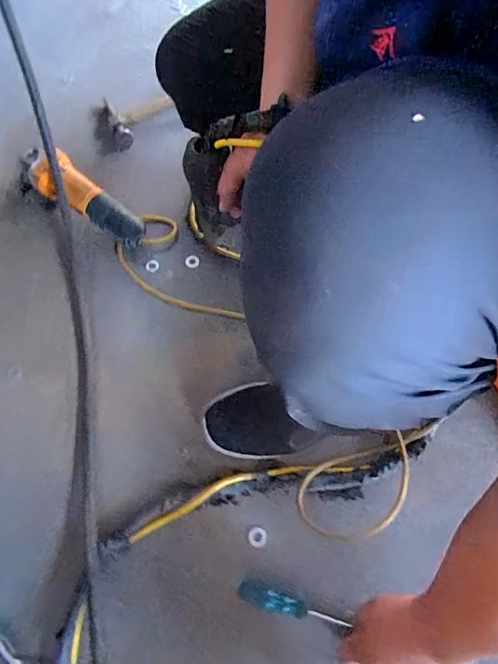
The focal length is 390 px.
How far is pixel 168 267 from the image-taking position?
70.4 centimetres

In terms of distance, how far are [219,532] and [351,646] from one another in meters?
0.199

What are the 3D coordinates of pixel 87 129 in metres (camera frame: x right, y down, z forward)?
(-0.347, -0.435, 0.847)

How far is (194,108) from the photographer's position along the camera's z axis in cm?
61.9

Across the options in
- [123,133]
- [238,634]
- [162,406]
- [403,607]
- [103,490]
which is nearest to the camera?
[403,607]

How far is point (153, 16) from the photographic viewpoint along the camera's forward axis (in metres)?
0.979

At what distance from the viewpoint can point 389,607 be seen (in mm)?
438

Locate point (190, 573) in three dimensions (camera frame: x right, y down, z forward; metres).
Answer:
(-0.076, 0.310, 0.507)

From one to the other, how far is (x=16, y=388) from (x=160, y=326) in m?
0.240

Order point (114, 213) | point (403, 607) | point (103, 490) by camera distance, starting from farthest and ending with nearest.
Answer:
point (114, 213) → point (103, 490) → point (403, 607)

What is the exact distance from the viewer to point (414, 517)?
581 millimetres

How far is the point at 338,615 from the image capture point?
0.498 metres

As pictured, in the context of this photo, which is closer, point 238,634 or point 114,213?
point 238,634

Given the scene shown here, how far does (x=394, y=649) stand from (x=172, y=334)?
500 millimetres

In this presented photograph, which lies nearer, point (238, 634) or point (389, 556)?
point (238, 634)

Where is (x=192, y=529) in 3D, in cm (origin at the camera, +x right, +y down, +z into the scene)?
(-7.6, 26.5, 53.0)

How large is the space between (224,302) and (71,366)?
270 millimetres

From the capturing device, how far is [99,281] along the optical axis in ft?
2.214

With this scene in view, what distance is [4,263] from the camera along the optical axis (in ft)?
2.292

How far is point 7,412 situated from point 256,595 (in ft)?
1.440

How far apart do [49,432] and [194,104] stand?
1.802 feet

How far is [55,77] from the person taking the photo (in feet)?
2.820

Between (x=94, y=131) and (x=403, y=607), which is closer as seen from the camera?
(x=403, y=607)
